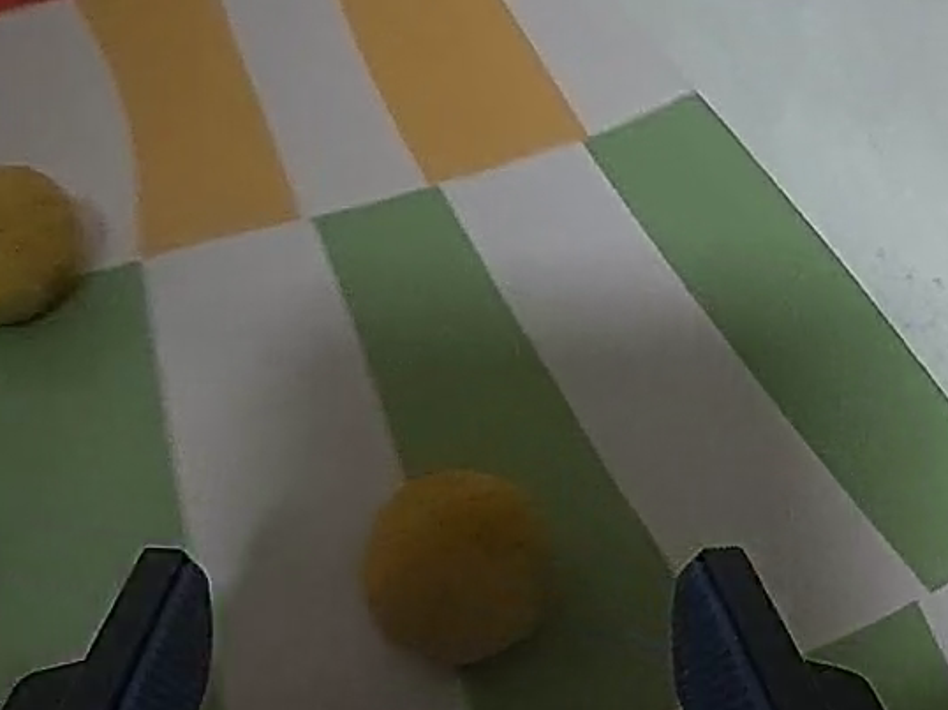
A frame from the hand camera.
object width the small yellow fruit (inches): 1.0
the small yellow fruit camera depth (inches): 5.4
